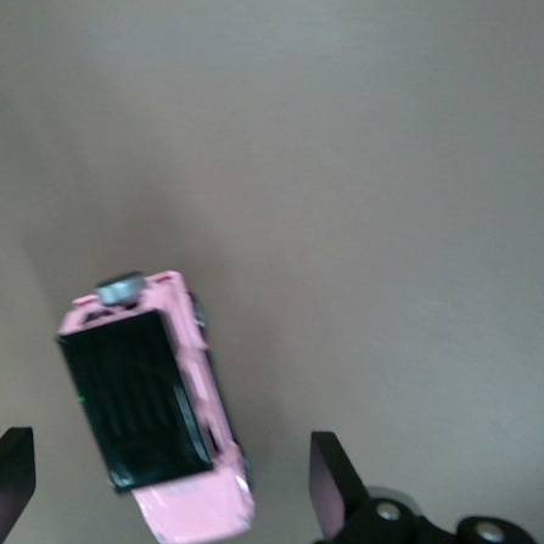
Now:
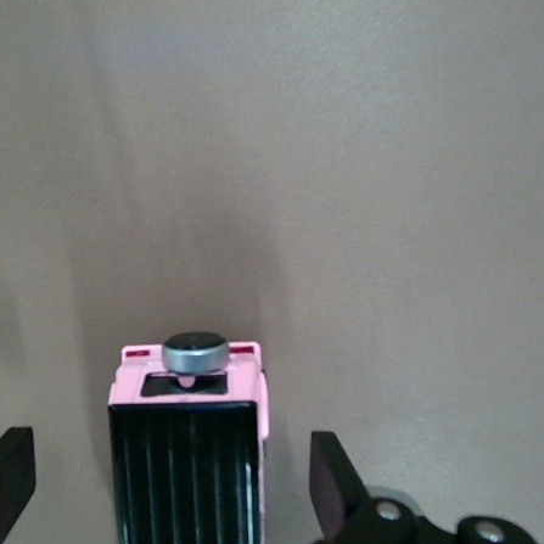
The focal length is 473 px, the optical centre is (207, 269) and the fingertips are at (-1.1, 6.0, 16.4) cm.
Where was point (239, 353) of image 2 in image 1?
[160, 282]
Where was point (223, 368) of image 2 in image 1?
[142, 293]
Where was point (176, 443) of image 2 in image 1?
[112, 353]
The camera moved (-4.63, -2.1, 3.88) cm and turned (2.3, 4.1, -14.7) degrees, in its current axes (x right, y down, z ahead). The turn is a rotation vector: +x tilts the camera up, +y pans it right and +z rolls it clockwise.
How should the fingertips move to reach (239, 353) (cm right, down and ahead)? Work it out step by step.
In image 1: (160, 282)
Lens distortion: small
Corrected for the turn = (160, 282) rotated by (-2.3, -4.1, 14.7) degrees = (122, 284)
Disparity in x = 122 - 239 = -117 px
Pixels from centre = 122 - 207 = -85 px
Depth = (focal length · move right - pixels from centre · move ahead) / disparity = (473 · (-4.63) - (-85) · 3.88) / (-117) = (-2189.99 - (-329.8)) / (-117) = -1860.19 / (-117) = 15.9 cm
Right of the camera = (x - centre x) · depth / focal length = (239 - 207) · 15.9 / 473 = 1.1 cm
Down from the camera = (y - centre y) · depth / focal length = (353 - 269) · 15.9 / 473 = 2.8 cm
Offset = (right, down, depth) - fingertips = (1.1, 2.8, 15.9) - (-1.1, 6.0, 16.4) = (2.2, -3.2, -0.5) cm
Between the fingers? no
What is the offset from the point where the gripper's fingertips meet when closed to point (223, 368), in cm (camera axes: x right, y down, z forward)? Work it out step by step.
In image 1: (142, 293)
Lens distortion: small
Corrected for the turn = (142, 293) rotated by (-2.3, -4.1, 14.7) degrees = (101, 290)
Disparity in x = 101 - 223 = -122 px
Pixels from centre = 101 - 207 = -106 px
Depth = (focal length · move right - pixels from centre · move ahead) / disparity = (473 · (-4.63) - (-106) · 3.88) / (-122) = (-2189.99 - (-411.28)) / (-122) = -1778.71 / (-122) = 14.6 cm
Right of the camera = (x - centre x) · depth / focal length = (223 - 207) · 14.6 / 473 = 0.5 cm
Down from the camera = (y - centre y) · depth / focal length = (368 - 269) · 14.6 / 473 = 3.1 cm
Offset = (right, down, depth) - fingertips = (0.5, 3.1, 14.6) - (-1.1, 6.0, 16.4) = (1.6, -2.9, -1.8) cm
Between the fingers? no
